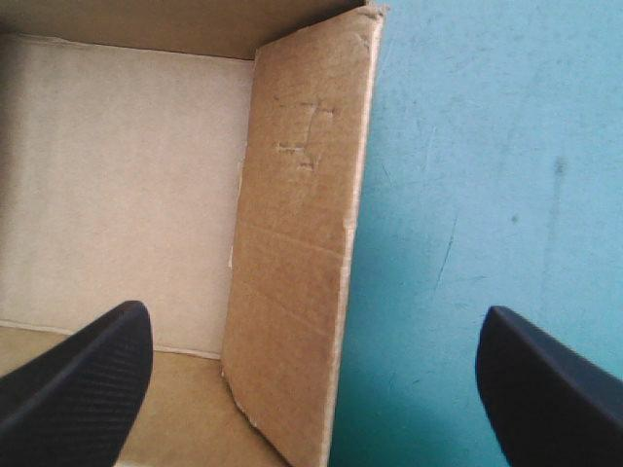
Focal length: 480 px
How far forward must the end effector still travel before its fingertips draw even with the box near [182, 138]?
about 18.2 cm
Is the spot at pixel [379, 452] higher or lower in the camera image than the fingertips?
lower
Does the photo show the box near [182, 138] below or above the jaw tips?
above
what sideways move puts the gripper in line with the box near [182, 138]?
7.8 cm to the left
